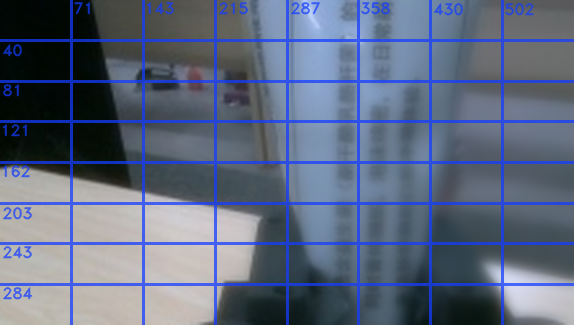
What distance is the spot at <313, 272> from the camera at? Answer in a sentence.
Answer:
The estimated depth of the spot at <313, 272> from the camera is 3.3 inches.
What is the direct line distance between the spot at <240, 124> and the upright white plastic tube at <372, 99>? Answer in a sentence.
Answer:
The spot at <240, 124> and the upright white plastic tube at <372, 99> sit about 81.0 inches from each other.
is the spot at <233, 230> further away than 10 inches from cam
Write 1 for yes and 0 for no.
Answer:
1
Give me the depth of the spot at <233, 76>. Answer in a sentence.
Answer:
From the look of it, the spot at <233, 76> is 94.2 inches from the camera.
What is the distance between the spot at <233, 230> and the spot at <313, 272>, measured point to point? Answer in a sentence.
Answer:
The Euclidean distance from the spot at <233, 230> to the spot at <313, 272> measures 15.6 inches.
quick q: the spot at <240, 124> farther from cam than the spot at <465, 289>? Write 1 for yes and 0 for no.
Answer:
1
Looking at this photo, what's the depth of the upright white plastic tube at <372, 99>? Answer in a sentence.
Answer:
The range from the camera to the upright white plastic tube at <372, 99> is 2.9 inches.
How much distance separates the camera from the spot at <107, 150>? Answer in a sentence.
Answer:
The depth of the spot at <107, 150> is 57.8 inches.
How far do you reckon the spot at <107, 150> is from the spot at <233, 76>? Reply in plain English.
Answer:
Straight-line distance, the spot at <107, 150> to the spot at <233, 76>: 39.8 inches.
